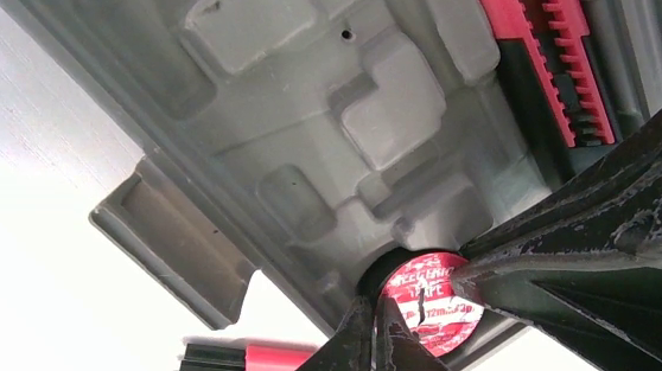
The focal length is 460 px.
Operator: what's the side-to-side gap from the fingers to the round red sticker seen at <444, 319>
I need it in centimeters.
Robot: 2.3 to the right
